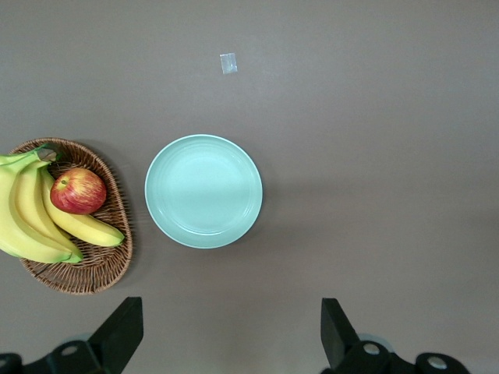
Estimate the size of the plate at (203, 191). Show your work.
Physical size ≈ 19.9 cm
Edges: (145, 192), (263, 192)
Size in the image = 263 − 145 = 118 px
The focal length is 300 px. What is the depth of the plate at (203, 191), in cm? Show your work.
Depth = focal length × physical size ÷ size in the image = 300 × 19.9 ÷ 118 = 50.6 cm
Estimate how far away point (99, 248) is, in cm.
54.6
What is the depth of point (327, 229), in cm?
54.9
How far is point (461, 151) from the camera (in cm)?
52.0
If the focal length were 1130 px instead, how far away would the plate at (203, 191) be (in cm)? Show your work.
Depth = focal length × physical size ÷ size in the image = 1130 × 19.9 ÷ 118 = 190.6 cm
